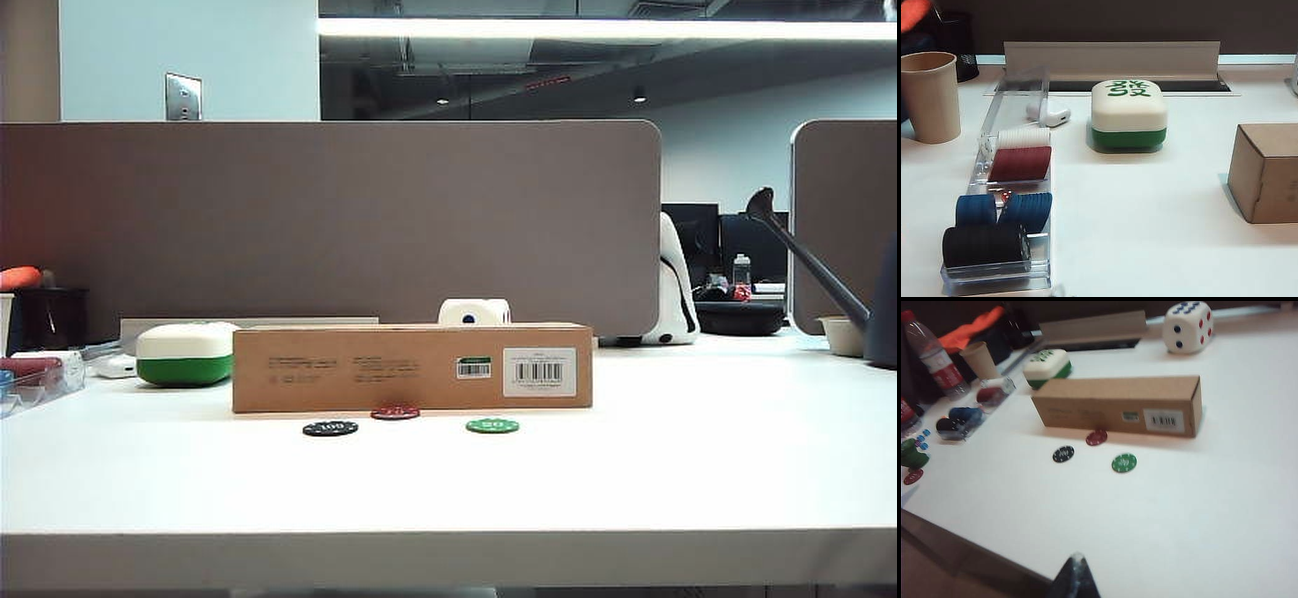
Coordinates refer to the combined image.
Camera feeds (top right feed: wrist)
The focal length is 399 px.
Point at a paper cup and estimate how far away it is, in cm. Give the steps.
Pixel: (925, 95)
Edge pixels: (922, 52), (928, 142)
Size in pixels = sqrt((928 - 922)^2 + (142 - 52)^2) = 90 px
Real size: about 10.9 cm
Distance from the camera = focal length * real size / size in pixels = 399 * 10.9 / 90 = 48.3 cm
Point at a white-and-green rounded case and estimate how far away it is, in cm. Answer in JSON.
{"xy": [1130, 113], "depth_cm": 43.4}
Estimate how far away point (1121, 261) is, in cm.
31.4
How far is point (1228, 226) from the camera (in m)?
0.349
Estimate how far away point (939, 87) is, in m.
0.450
